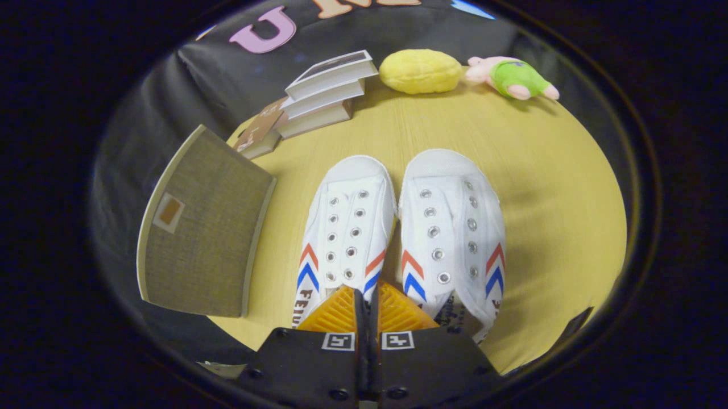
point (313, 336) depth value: 2.5 in
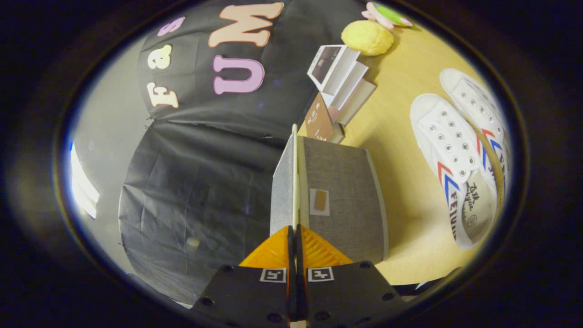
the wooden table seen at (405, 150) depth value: 8.3 in
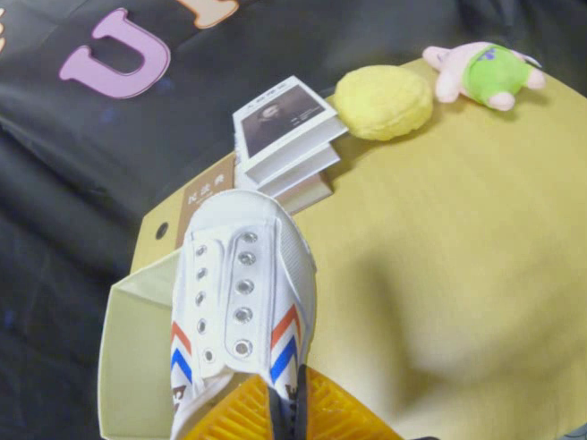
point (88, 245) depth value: 34.2 in
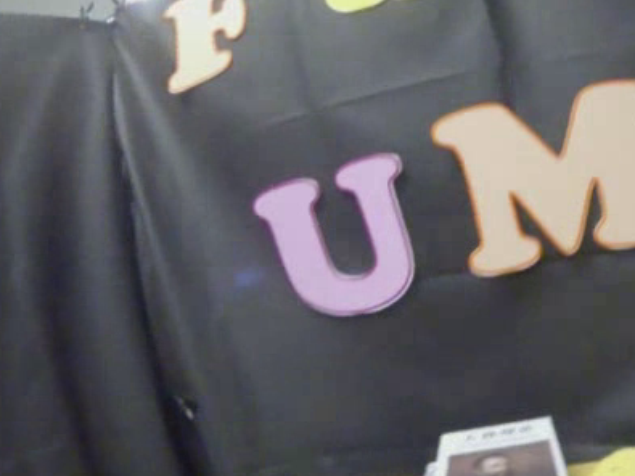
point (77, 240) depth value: 50.3 in
